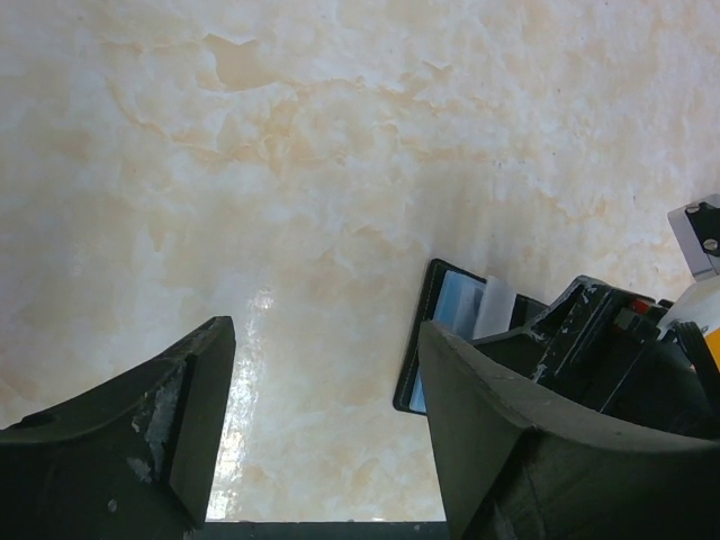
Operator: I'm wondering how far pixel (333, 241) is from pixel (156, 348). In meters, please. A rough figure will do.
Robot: I get 0.12 m.
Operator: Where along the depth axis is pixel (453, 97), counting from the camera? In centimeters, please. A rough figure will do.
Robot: Close to 35 cm.
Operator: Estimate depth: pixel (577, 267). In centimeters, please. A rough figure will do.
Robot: That's 44 cm.
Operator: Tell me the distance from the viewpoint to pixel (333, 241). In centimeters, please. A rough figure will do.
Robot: The camera is 29 cm from pixel (333, 241).
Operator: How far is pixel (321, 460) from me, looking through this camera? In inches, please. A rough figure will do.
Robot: The camera is 11 in from pixel (321, 460).
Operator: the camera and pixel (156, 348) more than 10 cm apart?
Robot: Yes
